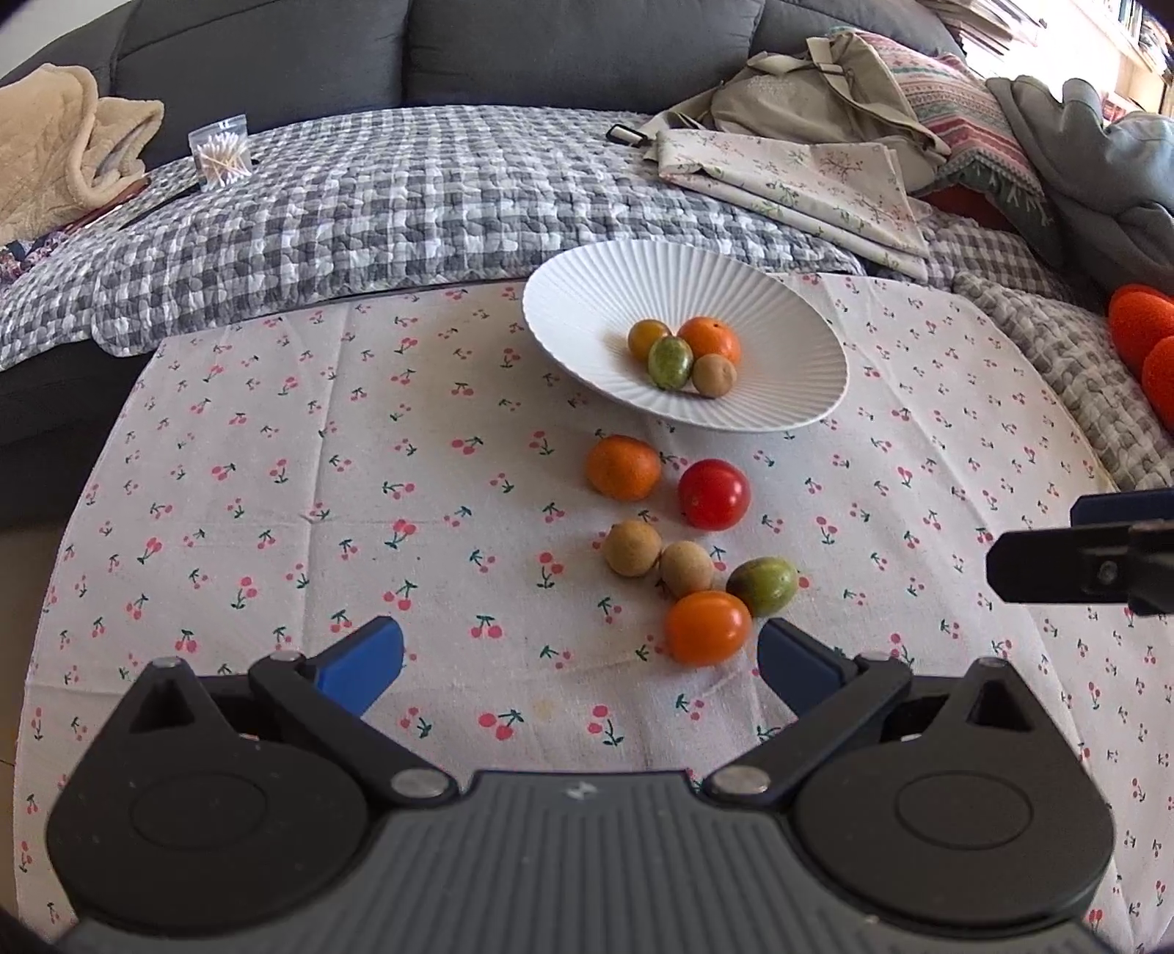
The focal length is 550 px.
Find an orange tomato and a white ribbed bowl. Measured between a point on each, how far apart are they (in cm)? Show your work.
Orange tomato: pixel (706, 626), depth ≈ 22.1 cm
White ribbed bowl: pixel (588, 323), depth ≈ 35.1 cm
Offset in the image plane ≈ 17.5 cm
Depth offset = 35.1 - 22.1 = 13.0 cm
Distance = √(offset in the image plane² + depth offset²) = √(17.5² + 13.0²) = 21.8 cm
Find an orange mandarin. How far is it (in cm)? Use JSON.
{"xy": [622, 467], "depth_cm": 27.0}
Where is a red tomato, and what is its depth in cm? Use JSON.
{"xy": [714, 494], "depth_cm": 26.6}
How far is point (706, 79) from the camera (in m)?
0.686
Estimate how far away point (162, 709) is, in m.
0.067
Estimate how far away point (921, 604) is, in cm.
25.3
